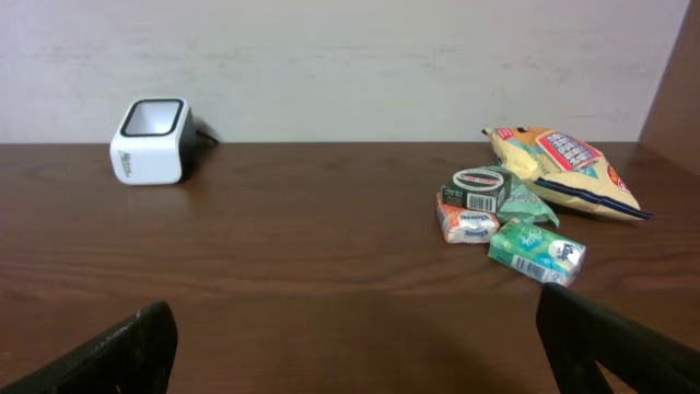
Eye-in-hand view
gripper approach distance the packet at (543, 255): 0.203 m
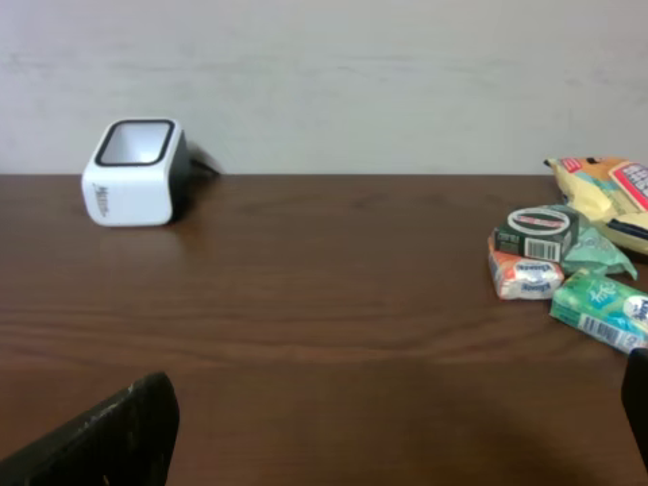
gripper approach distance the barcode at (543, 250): 0.278 m
